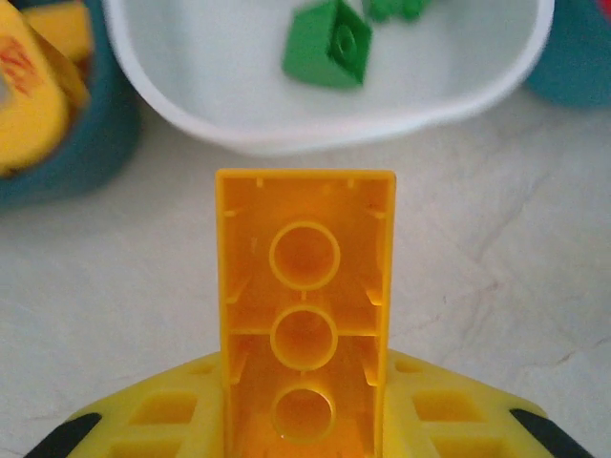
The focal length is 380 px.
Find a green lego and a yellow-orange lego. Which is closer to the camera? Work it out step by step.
Green lego: at (329, 38), depth ≈ 16.6 cm
Yellow-orange lego: at (306, 234), depth ≈ 6.6 cm
Depths: 6.6 < 16.6
Answer: yellow-orange lego
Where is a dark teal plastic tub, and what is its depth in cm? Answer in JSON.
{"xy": [100, 142], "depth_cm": 14.2}
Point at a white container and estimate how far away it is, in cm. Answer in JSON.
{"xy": [202, 59], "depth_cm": 19.2}
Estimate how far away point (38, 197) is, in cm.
15.1
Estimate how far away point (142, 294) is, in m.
0.190
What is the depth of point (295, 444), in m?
0.071
